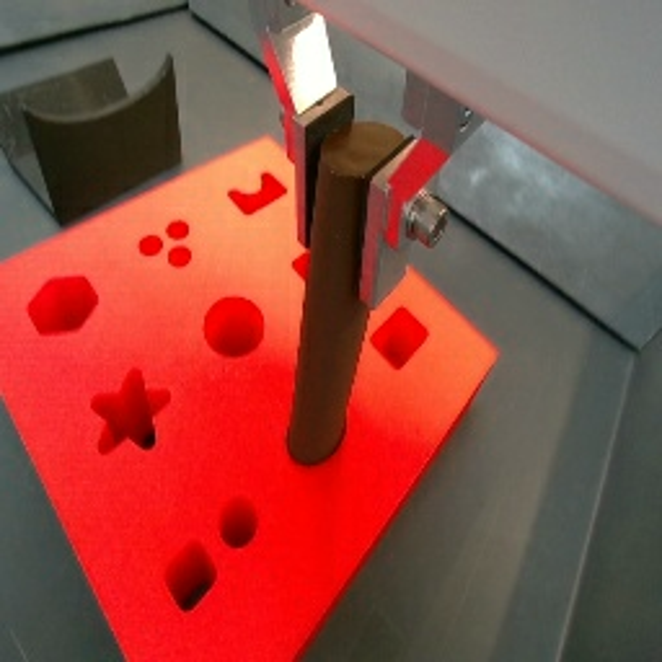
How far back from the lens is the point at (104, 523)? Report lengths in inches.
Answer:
6.9in
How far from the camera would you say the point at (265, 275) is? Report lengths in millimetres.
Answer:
263mm
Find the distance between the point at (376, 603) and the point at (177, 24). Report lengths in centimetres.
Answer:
57.3cm
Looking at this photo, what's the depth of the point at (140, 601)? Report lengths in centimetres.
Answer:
16.3cm
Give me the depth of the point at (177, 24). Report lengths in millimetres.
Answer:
537mm
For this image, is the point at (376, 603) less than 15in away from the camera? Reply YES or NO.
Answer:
YES
